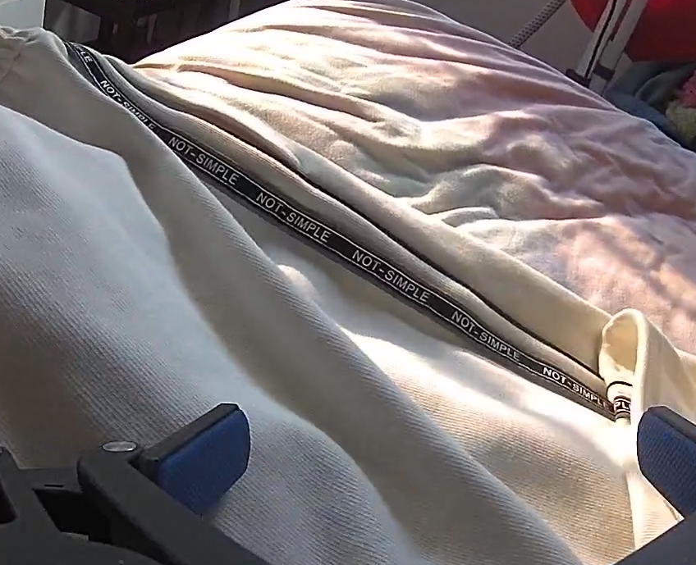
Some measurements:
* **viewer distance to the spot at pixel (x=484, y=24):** 158.4 cm.
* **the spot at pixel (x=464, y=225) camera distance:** 36.9 cm.
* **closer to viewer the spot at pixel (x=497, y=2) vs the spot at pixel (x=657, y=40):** The spot at pixel (x=657, y=40).
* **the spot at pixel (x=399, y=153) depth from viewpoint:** 40.2 cm.
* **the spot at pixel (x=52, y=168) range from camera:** 20.2 cm.
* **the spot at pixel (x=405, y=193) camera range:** 38.1 cm.
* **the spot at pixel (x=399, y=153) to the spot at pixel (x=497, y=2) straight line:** 137.8 cm.
